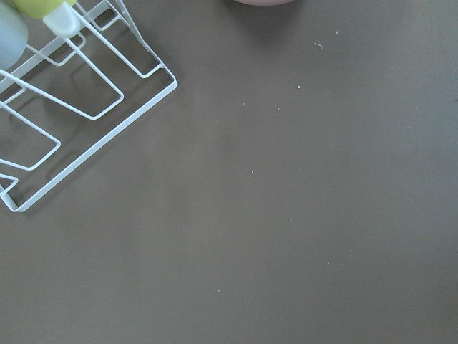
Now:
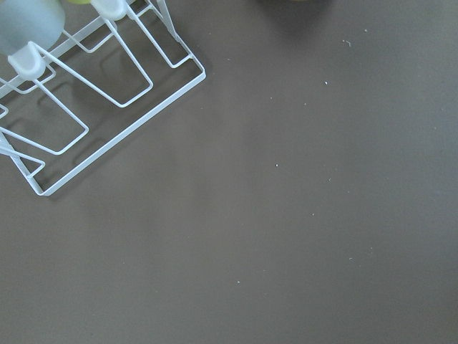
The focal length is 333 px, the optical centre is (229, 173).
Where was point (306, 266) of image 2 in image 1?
[285, 271]
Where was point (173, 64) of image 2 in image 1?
[143, 75]
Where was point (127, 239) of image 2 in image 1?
[104, 252]
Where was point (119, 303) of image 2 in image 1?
[98, 317]
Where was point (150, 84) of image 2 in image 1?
[121, 96]
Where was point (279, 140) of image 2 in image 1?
[253, 146]
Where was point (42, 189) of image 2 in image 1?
[17, 205]
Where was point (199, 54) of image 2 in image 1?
[170, 63]
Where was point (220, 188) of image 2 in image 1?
[196, 196]
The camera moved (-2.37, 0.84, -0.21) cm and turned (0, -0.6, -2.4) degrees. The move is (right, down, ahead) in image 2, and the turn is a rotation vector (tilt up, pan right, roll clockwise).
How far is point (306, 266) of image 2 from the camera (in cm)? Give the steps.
Same point in image 1: (285, 271)
Lens distortion: small
With the camera's turn undone = (285, 271) rotated by (0, 0.6, 2.4) degrees = (284, 274)
Parallax in x = 284 - 306 = -22 px
Pixels from centre = 284 - 229 = 55 px
Depth = (focal length * move right - pixels from centre * move ahead) / parallax = (333 * (-2.37) - 55 * (-0.21)) / (-22) = (-789.21 - (-11.55)) / (-22) = -777.66 / (-22) = 35.3 cm
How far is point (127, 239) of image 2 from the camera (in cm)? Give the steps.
Same point in image 1: (104, 252)
Lens distortion: small
With the camera's turn undone = (104, 252) rotated by (0, 0.6, 2.4) degrees = (105, 246)
Parallax in x = 105 - 127 = -22 px
Pixels from centre = 105 - 229 = -124 px
Depth = (focal length * move right - pixels from centre * move ahead) / parallax = (333 * (-2.37) - (-124) * (-0.21)) / (-22) = (-789.21 - 26.04) / (-22) = -815.25 / (-22) = 37.1 cm
